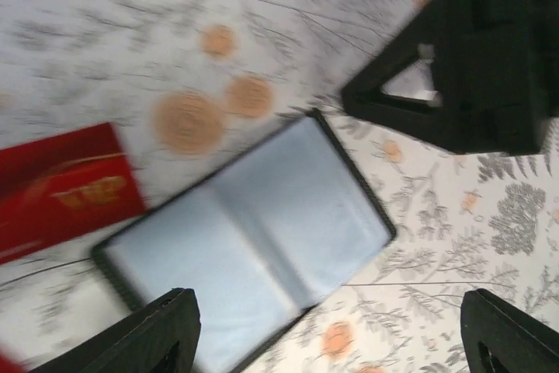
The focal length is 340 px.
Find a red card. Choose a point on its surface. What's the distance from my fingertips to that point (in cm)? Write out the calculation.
Where the fingertips would meet: pixel (331, 307), depth ≈ 9.5 cm
Red card: pixel (66, 189), depth ≈ 17.4 cm
Forward = object depth − fingertip depth = 17.4 − 9.5 = 7.9 cm
Right of the fingertips ≈ -13.7 cm
Down from the fingertips ≈ -3.2 cm
Distance = √(forward² + right² + down²) = √(7.9² + (-13.7)² + (-3.2)²) = 16.1 cm
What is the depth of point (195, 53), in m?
0.202
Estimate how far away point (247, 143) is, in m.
0.208
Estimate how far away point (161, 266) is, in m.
0.186
